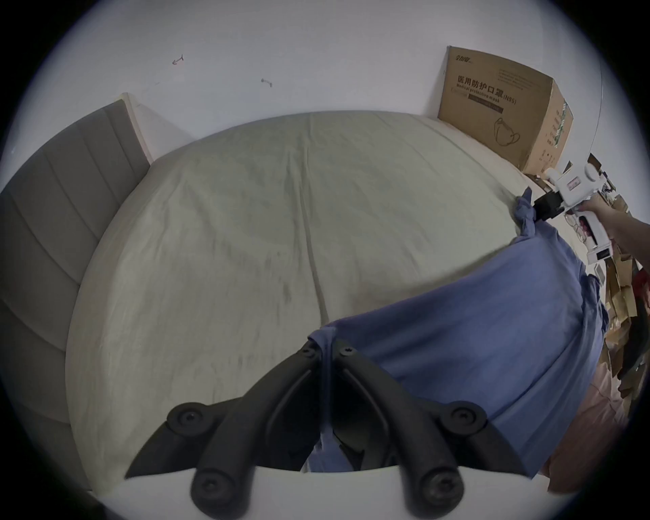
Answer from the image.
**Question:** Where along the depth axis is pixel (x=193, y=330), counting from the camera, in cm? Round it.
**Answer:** 16

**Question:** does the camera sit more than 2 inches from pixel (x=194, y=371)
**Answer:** Yes

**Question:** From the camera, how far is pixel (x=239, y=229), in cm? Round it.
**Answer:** 24

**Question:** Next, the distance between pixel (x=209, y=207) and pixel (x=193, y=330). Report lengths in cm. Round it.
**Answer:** 20

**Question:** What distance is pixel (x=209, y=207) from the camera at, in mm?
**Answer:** 273

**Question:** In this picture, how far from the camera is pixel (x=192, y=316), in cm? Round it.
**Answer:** 17

